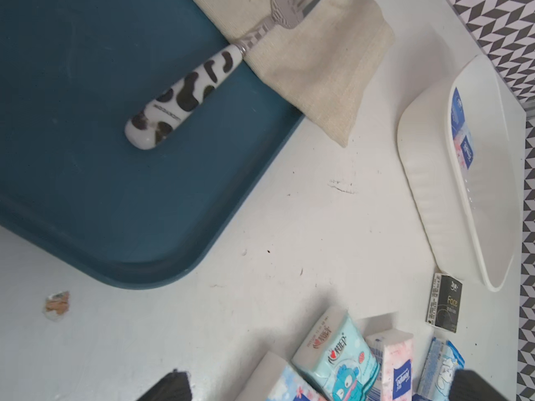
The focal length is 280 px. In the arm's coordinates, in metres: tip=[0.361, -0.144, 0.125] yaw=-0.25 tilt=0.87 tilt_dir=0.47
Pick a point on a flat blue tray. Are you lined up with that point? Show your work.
Flat blue tray: at (58, 148)
Going straight down, the gripper lands at: (190, 311)
Error right in the image ≈ -0.066 m
Error up in the image ≈ 0.083 m
Image right, in the arm's axes = (cos(yaw), sin(yaw)) = (cos(-0.25), sin(-0.25)) = (0.969, -0.247)
Image up, in the arm's axes = (-sin(yaw), cos(yaw)) = (0.247, 0.969)
Move = error right · image right + error up · image up = -0.066 · (0.969, -0.247) + 0.083 · (0.247, 0.969) = (-0.043, 0.097) m
Target = tip + move = (0.361, -0.144) + (-0.043, 0.097) = (0.318, -0.047) m
Length of the move = √((-0.043)² + 0.097²) = 0.106 m
Lined up (within 0.02 m)? 0.106 ≥ 0.02, so no
